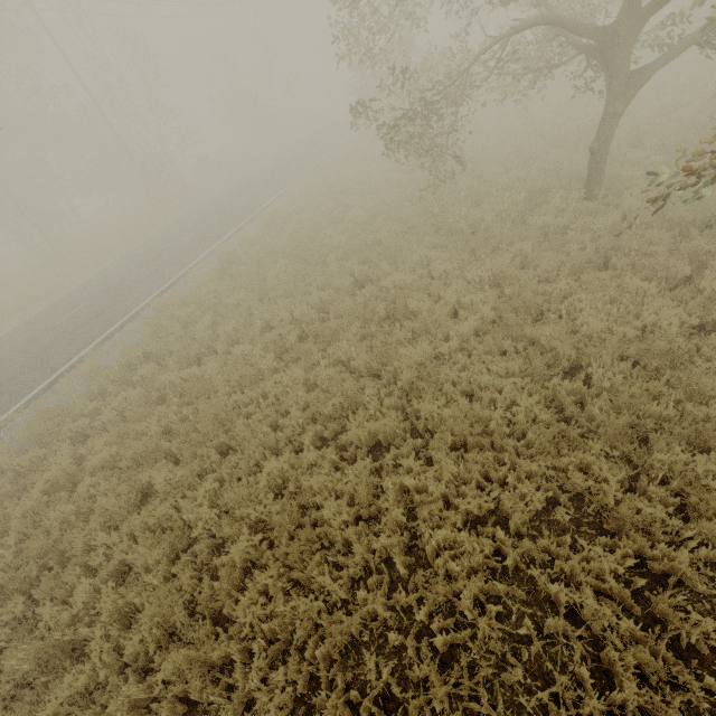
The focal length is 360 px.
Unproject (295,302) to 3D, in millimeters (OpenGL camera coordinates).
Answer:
(-1774, 1582, -10227)

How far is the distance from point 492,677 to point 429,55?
27.4 m

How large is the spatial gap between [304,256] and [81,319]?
909 centimetres

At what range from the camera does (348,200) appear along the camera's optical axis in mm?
15273

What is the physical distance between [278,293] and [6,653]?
873 centimetres

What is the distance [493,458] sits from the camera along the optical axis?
5.49 m

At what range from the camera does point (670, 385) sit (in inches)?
210

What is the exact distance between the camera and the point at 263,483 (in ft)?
19.4

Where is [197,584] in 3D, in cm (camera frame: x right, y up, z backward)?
(-240, -339, -535)

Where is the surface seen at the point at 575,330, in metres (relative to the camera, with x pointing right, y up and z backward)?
(4.11, 0.52, -6.76)

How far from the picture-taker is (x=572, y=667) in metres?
3.35

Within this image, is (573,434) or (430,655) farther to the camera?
(573,434)

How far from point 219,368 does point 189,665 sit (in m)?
5.98

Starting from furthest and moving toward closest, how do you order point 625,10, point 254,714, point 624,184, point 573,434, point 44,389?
point 44,389, point 624,184, point 625,10, point 573,434, point 254,714

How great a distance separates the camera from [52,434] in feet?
27.4

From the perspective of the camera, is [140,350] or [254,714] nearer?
[254,714]

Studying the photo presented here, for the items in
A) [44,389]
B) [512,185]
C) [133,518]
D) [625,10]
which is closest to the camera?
[133,518]

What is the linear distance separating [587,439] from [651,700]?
2968mm

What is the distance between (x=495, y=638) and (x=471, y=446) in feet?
8.14

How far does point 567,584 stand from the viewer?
4172mm

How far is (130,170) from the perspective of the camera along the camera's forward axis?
28922mm

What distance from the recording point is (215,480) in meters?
6.53
